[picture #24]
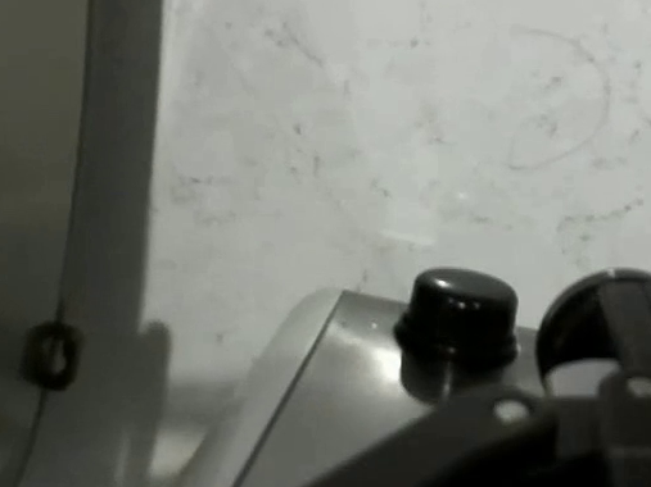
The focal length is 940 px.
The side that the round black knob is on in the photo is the right.
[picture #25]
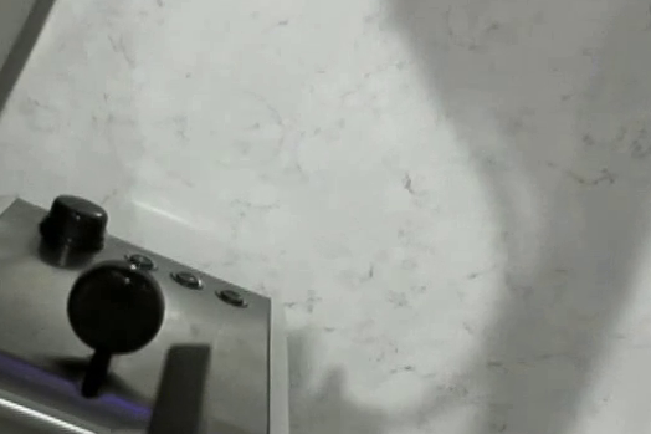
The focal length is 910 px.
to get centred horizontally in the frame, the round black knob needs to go right.
